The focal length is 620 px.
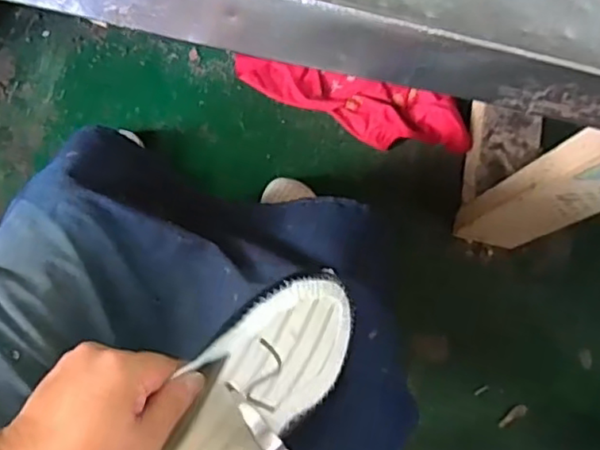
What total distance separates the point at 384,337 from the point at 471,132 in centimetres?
66.9

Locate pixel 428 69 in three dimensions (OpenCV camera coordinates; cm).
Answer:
(7.6, -9.8, 40.4)

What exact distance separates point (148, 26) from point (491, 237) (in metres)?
0.773

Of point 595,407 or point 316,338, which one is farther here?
point 595,407

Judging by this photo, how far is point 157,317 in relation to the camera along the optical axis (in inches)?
19.35

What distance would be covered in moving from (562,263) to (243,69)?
62.8 centimetres

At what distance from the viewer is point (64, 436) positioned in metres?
0.319

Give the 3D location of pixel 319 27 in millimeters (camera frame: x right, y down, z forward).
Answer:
(9, -122, 382)

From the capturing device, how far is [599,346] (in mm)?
1112

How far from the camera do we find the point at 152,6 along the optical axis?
37.3 cm

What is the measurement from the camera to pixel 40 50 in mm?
1063

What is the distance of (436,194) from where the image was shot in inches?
43.60

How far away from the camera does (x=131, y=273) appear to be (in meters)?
0.495

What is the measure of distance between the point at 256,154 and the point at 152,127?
0.616ft

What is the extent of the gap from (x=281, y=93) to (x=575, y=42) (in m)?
0.757

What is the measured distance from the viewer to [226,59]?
1118 millimetres

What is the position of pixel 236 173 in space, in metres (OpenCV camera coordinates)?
(-0.116, -0.090, 1.055)

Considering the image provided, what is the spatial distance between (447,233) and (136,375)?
0.828 m

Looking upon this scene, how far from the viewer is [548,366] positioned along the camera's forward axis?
1085 mm
